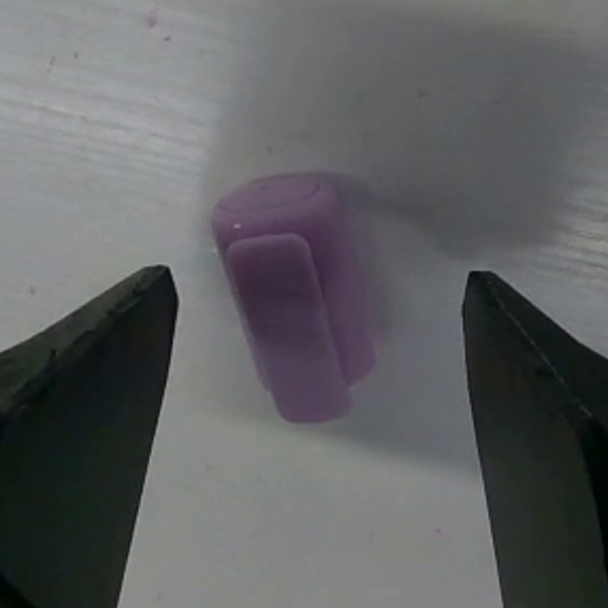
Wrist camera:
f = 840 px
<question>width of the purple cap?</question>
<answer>0.9 in.</answer>
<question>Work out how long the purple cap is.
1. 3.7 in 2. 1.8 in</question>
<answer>2</answer>
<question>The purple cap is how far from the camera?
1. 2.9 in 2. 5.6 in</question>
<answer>2</answer>
